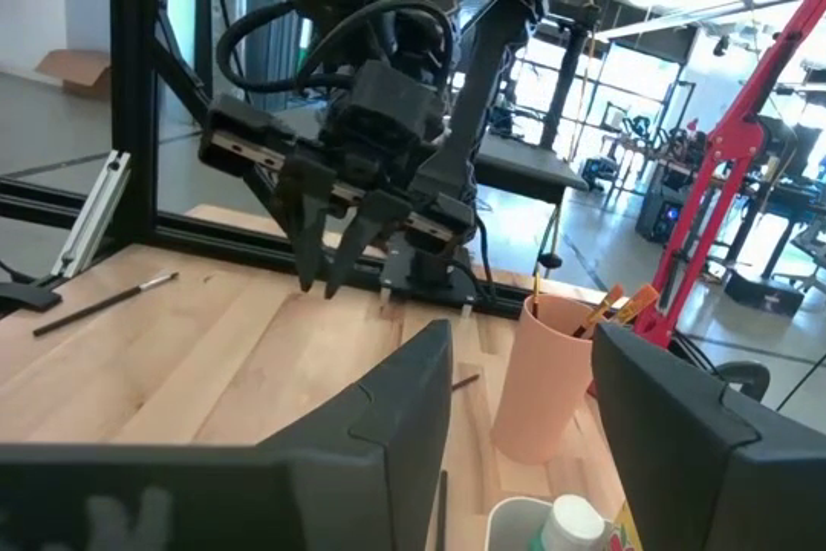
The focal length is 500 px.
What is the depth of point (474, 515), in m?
0.36
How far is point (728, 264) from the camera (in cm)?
425.4
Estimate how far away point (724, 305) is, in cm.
389.2
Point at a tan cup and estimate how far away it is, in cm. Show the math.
Location: (546, 380)
Opposite edges: (527, 462), (567, 298)
Span in pixels = √((567 - 527)² + (462 - 298)²) = 169 px
Physical span ≈ 14.4 cm
Distance from the camera = focal length · physical span / span in pixels = 500 · 14.4 / 169 = 42.6 cm
